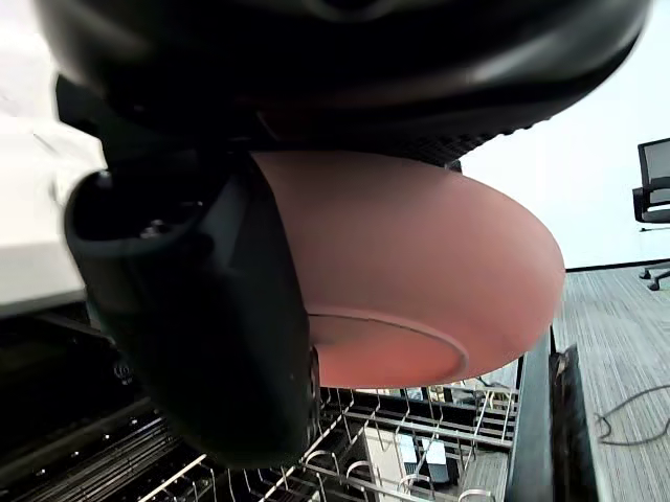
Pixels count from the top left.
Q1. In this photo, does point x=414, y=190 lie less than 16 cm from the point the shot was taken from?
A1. yep

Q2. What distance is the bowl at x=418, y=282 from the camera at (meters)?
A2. 0.079 m

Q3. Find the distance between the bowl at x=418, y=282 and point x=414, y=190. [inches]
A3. 0.9 in

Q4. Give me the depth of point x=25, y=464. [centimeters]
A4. 24.4 cm

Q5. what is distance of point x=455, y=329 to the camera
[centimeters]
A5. 9.1 cm

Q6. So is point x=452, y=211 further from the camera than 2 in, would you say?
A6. yep

